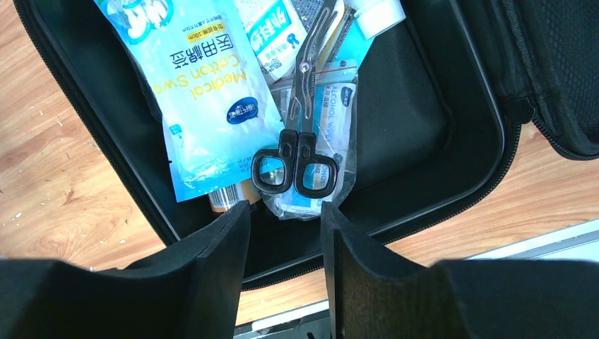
Do you know how far the fingertips are from the blue packet at (184, 37) (centimeters)? Digits only.
=> 13.7
What is the distance that the fingertips are from the kit (centimeters)? Digits only.
=> 12.8
Hey, is the hand aimed at the white bottle to within about 5 centimetres? (yes/no)
=> no
How far must the arm move sideways so the gripper is aligned with the scissors (centimeters)?
=> 0.5 right
